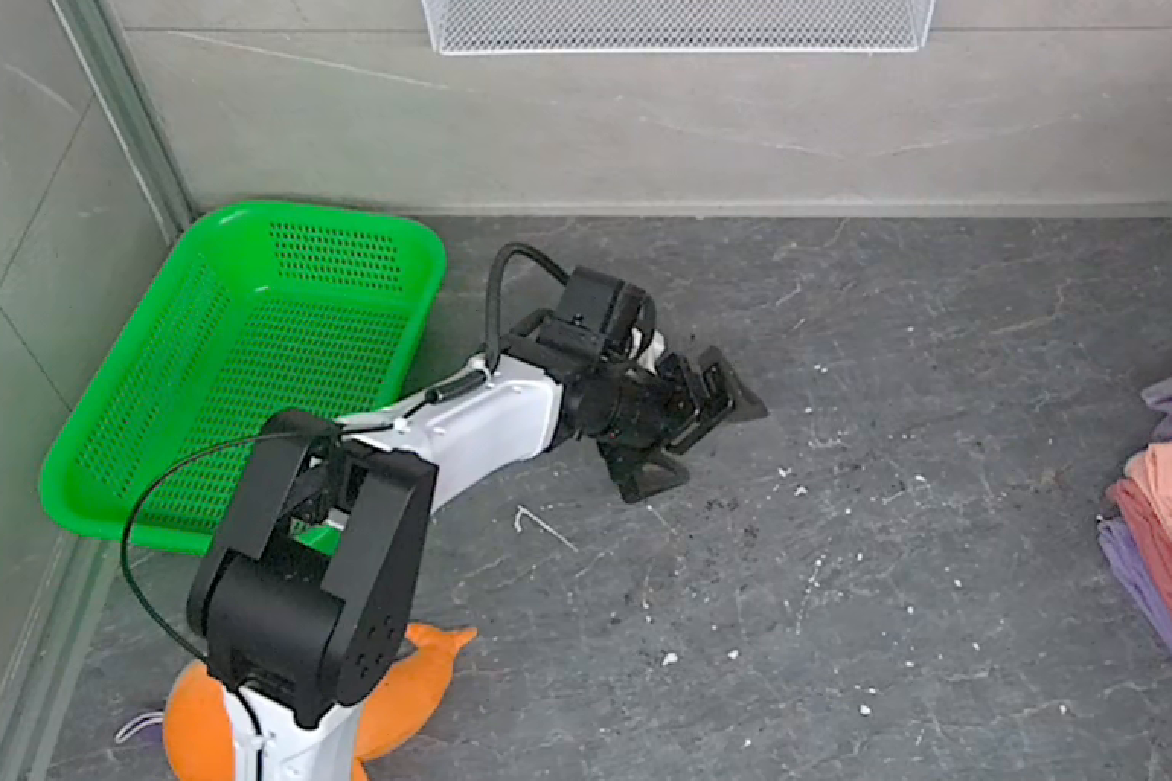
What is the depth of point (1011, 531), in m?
0.988
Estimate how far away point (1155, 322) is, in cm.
114.3
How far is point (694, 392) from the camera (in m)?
0.882
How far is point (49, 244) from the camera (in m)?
1.015
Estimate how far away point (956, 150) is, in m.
1.202
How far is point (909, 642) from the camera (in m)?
0.920
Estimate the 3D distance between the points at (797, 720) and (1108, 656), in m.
0.265
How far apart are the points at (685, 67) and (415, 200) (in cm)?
36.0
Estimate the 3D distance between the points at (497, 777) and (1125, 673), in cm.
51.2
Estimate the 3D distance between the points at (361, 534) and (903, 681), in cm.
53.2
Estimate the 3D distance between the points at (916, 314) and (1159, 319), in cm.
24.9
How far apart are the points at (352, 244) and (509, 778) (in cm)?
53.2
